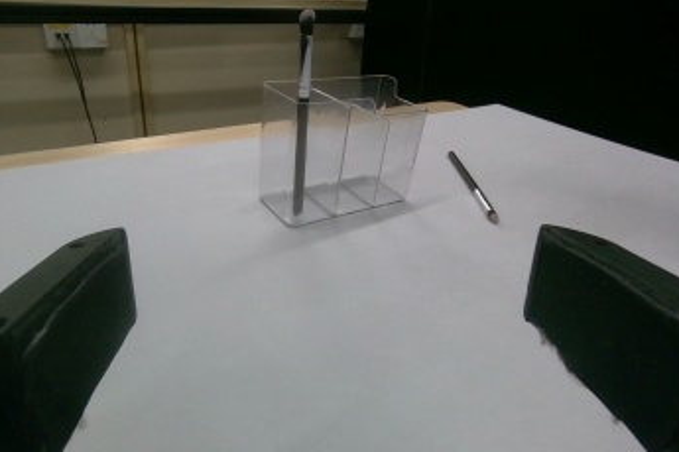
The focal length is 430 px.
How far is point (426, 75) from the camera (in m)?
1.556
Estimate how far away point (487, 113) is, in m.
0.665
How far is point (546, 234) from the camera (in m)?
0.080
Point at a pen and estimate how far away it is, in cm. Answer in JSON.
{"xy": [473, 187], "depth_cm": 42.0}
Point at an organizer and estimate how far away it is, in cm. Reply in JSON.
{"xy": [365, 122], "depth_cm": 32.1}
